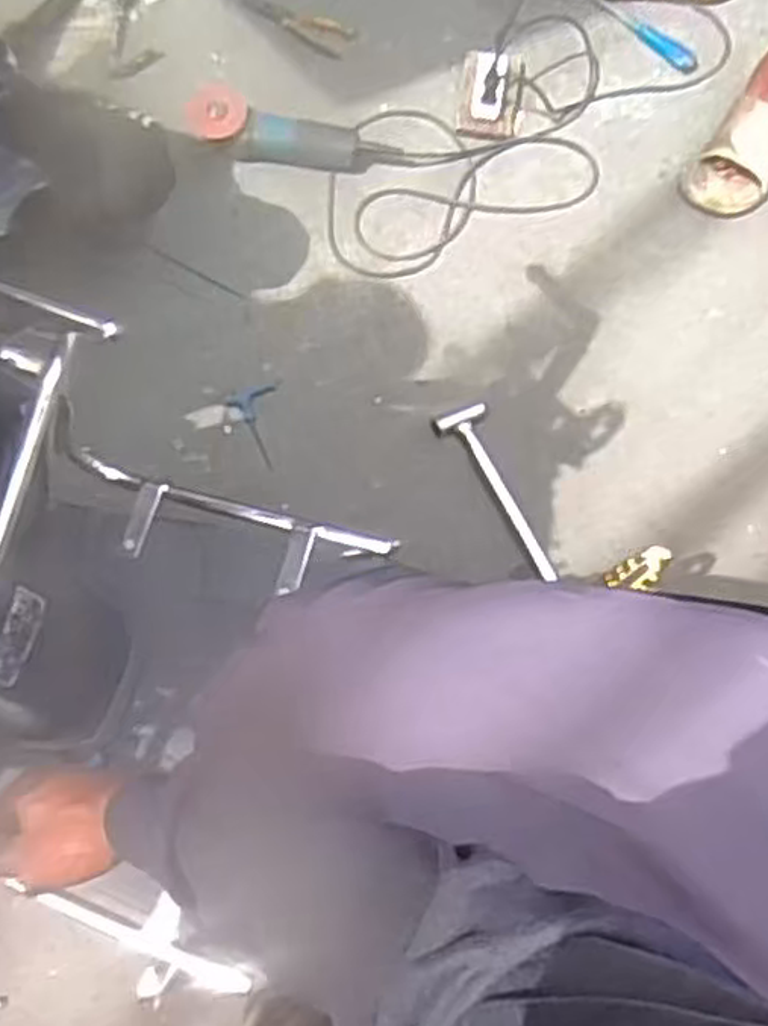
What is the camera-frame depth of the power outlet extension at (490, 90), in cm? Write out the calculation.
Edge pixels: (490, 52), (490, 139)
True size parallel to the image plane ≈ 13.8 cm
Apparent size = 139 - 52 = 87 px
Focal length ≈ 990 px
Depth = focal length · true size / apparent size = 990 · 13.8 / 87 = 157.0 cm
